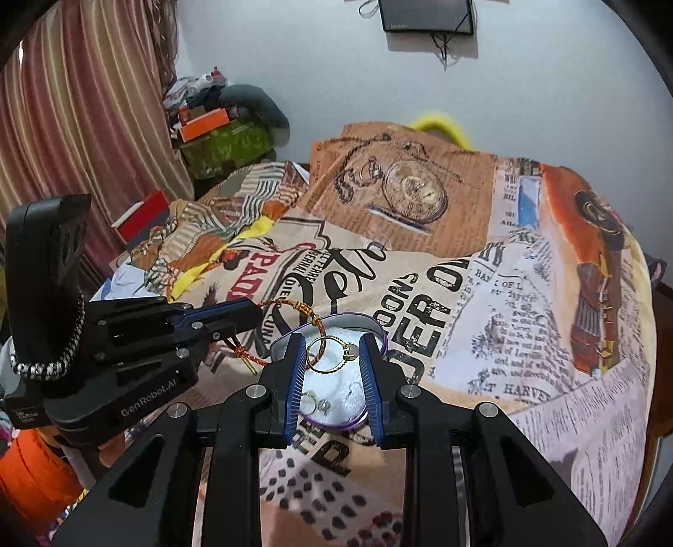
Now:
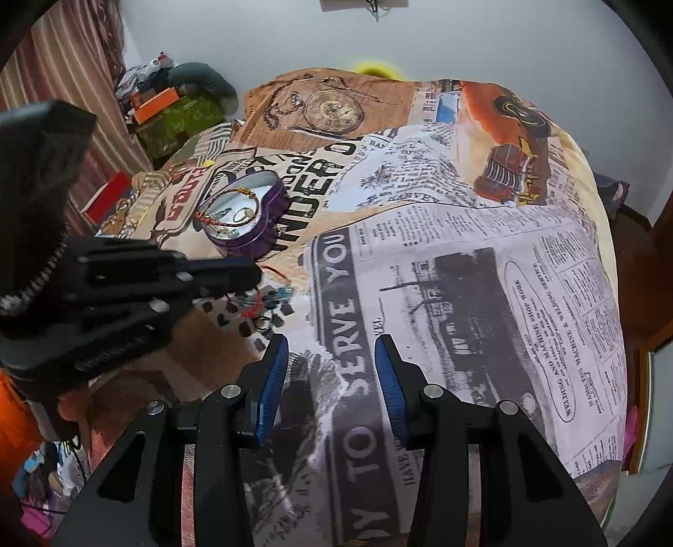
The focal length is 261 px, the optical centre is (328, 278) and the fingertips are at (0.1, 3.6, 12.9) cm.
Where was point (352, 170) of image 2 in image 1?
[460, 320]
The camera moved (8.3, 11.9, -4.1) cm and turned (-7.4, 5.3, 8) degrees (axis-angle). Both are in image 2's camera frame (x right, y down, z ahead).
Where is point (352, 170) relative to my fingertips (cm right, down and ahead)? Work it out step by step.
In image 1: (460, 320)
Lens distortion: too large to triangulate
Depth ≈ 28.3 cm
Right of the camera ≈ 2.8 cm
Down from the camera ≈ -12.5 cm
From the fingertips = (right, down, depth) - fingertips = (2.8, -12.5, 28.3) - (0.1, 3.6, 12.9) = (2.7, -16.1, 15.4) cm
Between the fingers? no
